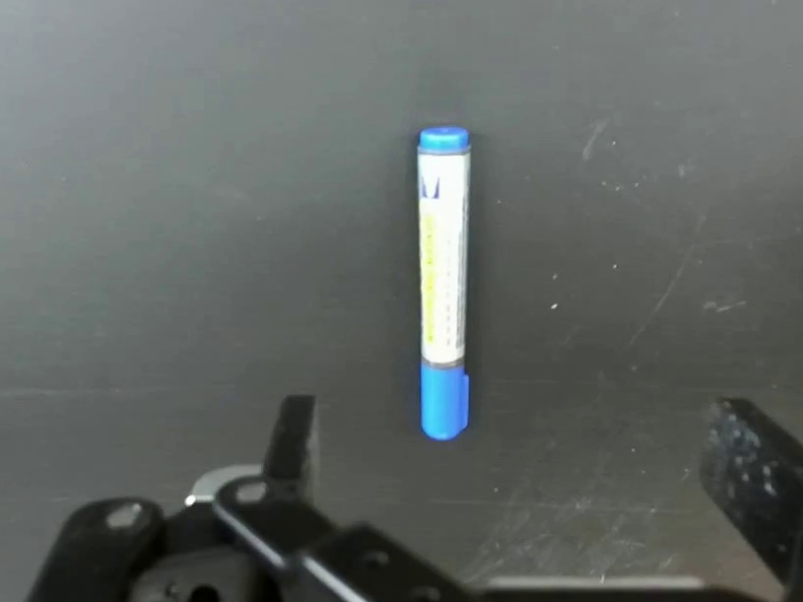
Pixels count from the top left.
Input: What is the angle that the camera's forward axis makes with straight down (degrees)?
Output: 24
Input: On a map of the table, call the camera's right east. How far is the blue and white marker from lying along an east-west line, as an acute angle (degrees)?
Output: 88
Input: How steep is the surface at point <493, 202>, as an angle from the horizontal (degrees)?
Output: 0
